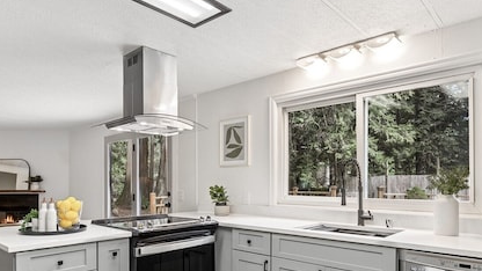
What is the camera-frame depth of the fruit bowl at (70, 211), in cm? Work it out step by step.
Opposite edges: (68, 196), (68, 228)
Real size across the view ≈ 21.2 cm
Size in the image = 228 - 196 = 32 px
Focal length ≈ 350 px
Depth = focal length * real size / size in the image = 350 * 21.2 / 32 = 231.9 cm
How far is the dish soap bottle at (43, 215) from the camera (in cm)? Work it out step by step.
Opposite edges: (44, 198), (42, 232)
Real size across the view ≈ 21.7 cm
Size in the image = sqrt((44 - 42)^2 + (232 - 198)^2) = 34 px
Depth = focal length * real size / size in the image = 350 * 21.7 / 34 = 223.4 cm
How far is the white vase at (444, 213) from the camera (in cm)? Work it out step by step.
Opposite edges: (446, 194), (446, 236)
Real size across the view ≈ 25.8 cm
Size in the image = 236 - 194 = 42 px
Depth = focal length * real size / size in the image = 350 * 25.8 / 42 = 215.0 cm
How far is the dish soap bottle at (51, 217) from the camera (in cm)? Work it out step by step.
Opposite edges: (52, 200), (51, 231)
Real size across the view ≈ 19.9 cm
Size in the image = sqrt((52 - 51)^2 + (231 - 200)^2) = 31 px
Depth = focal length * real size / size in the image = 350 * 19.9 / 31 = 224.7 cm
